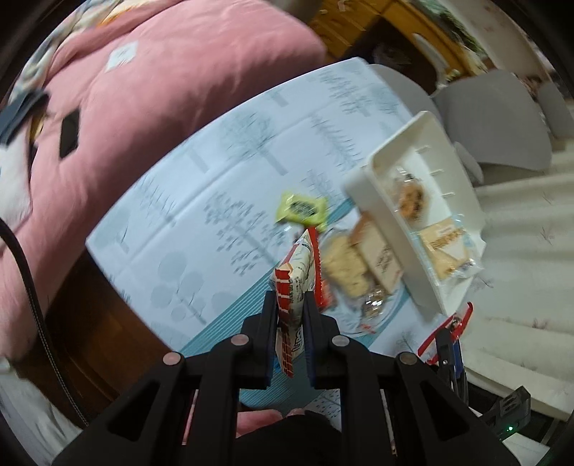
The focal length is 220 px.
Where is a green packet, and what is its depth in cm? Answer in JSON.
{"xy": [307, 211], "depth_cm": 29.9}
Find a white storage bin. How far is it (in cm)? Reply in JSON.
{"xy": [421, 148], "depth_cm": 37.4}
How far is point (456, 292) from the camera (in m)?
0.33
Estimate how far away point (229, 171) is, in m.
0.29
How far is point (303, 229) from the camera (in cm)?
31.3
